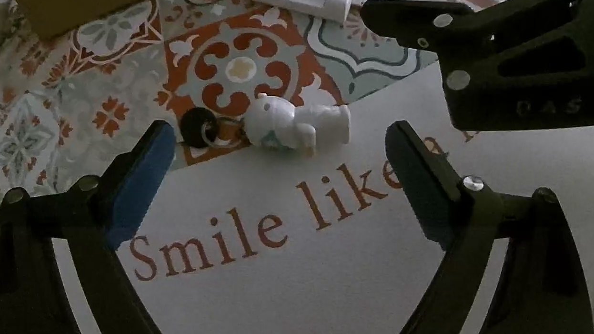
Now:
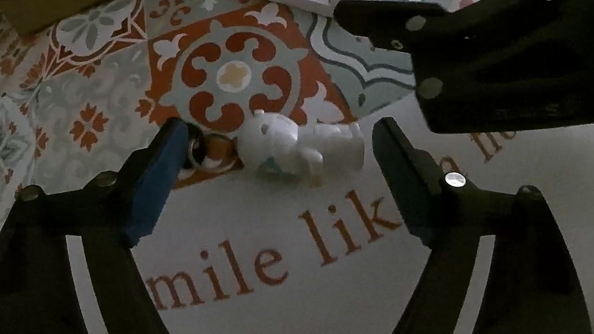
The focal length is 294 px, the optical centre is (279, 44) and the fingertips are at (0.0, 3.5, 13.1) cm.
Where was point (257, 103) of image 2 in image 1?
[261, 91]
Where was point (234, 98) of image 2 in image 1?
[241, 88]
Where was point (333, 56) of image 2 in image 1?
[327, 52]
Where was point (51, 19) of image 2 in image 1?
[70, 25]
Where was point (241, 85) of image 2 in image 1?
[247, 77]
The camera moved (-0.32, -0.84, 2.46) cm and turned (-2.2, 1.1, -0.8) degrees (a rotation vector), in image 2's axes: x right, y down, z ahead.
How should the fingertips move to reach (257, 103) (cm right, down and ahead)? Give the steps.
Same point in image 1: (261, 91)
Lens distortion: small
With the camera's turn undone = (261, 91) rotated by (2.2, -1.1, 0.8) degrees = (255, 79)
Parallax in y = 79 - 103 = -24 px
Pixels from centre = 79 - 44 = 35 px
Depth = (focal length * move down - pixels from centre * move ahead) / parallax = (294 * (-0.84) - 35 * 2.46) / (-24) = (-246.96 - 86.1) / (-24) = -333.06 / (-24) = 13.9 cm
Right of the camera = (x - centre x) * depth / focal length = (257 - 279) * 13.9 / 294 = -1.0 cm
Down from the camera = (y - centre y) * depth / focal length = (103 - 44) * 13.9 / 294 = 2.8 cm
Offset = (right, down, depth) - fingertips = (-1.0, 2.8, 13.9) - (0.0, 3.5, 13.1) = (-1.0, -0.7, 0.8) cm
Would closing now pinch that exact spot? maybe
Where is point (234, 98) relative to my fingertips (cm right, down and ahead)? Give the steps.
Same point in image 1: (241, 88)
Lens distortion: small
With the camera's turn undone = (241, 88) rotated by (2.2, -1.1, 0.8) degrees = (235, 76)
Parallax in y = 76 - 98 = -22 px
Pixels from centre = 76 - 44 = 32 px
Depth = (focal length * move down - pixels from centre * move ahead) / parallax = (294 * (-0.84) - 32 * 2.46) / (-22) = (-246.96 - 78.72) / (-22) = -325.68 / (-22) = 14.8 cm
Right of the camera = (x - centre x) * depth / focal length = (234 - 279) * 14.8 / 294 = -2.3 cm
Down from the camera = (y - centre y) * depth / focal length = (98 - 44) * 14.8 / 294 = 2.7 cm
Offset = (right, down, depth) - fingertips = (-2.3, 2.7, 14.8) - (0.0, 3.5, 13.1) = (-2.3, -0.8, 1.7) cm
Would closing now pinch that exact spot? no
